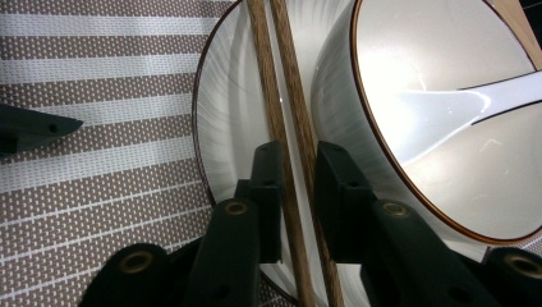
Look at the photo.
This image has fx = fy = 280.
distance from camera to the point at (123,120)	12.8 cm
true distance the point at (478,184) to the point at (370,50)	8.4 cm
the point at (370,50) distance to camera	13.2 cm
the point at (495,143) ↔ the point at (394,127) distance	5.0 cm
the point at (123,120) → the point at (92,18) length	5.5 cm
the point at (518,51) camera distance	13.2 cm
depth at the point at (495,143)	13.7 cm
